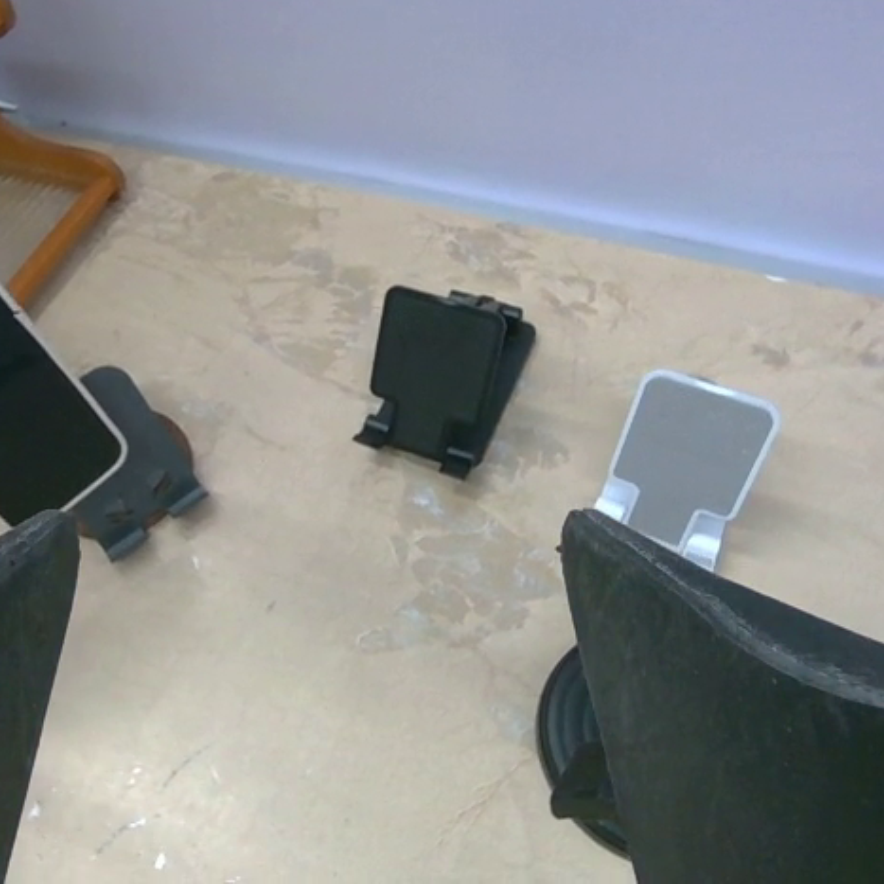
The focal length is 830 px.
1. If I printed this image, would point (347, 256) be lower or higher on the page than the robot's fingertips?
Higher
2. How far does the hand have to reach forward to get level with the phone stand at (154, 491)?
19.9 centimeters
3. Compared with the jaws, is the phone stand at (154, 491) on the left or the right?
Left
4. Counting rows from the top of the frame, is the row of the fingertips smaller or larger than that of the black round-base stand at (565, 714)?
Smaller
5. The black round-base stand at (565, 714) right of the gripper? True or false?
True
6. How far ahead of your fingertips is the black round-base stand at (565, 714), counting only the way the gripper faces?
6.2 centimeters
